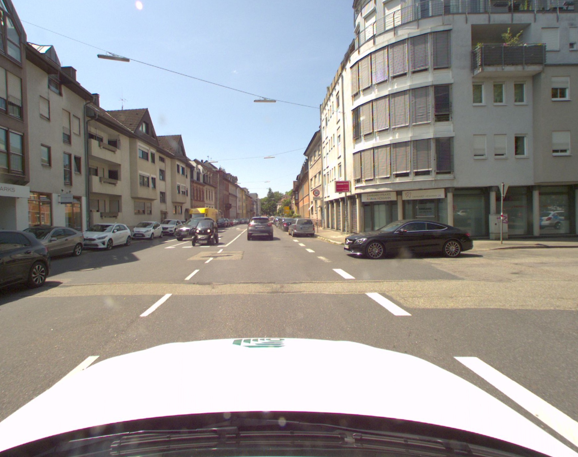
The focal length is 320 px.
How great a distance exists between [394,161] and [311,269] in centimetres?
1152

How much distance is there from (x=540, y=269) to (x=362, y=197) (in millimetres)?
12088

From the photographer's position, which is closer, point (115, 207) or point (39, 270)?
point (39, 270)

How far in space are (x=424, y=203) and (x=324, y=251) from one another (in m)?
11.3

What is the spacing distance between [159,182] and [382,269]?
33309mm

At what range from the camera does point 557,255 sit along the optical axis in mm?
12487

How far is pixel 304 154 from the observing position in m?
44.9

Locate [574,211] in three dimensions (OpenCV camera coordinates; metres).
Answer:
(15.38, -0.96, 19.26)

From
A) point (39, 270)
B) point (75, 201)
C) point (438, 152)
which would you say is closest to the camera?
point (39, 270)

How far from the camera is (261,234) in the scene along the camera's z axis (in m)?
20.5

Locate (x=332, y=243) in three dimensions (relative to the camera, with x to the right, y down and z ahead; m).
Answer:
(2.28, 0.82, 18.20)

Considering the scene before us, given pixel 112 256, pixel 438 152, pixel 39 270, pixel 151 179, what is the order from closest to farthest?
pixel 39 270 < pixel 112 256 < pixel 438 152 < pixel 151 179

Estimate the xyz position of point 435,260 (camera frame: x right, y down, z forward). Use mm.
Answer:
(4869, 1042, 11489)

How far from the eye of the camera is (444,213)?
18511mm

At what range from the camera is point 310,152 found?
140ft

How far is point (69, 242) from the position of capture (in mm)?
13504

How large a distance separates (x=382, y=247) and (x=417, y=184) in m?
8.02

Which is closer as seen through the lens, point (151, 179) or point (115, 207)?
point (115, 207)

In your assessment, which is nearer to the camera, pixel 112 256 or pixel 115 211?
pixel 112 256

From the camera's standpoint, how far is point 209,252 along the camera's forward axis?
1400 centimetres

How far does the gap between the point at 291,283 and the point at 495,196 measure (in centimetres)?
1908

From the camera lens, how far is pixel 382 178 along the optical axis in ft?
63.2

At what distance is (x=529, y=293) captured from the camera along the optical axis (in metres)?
6.83
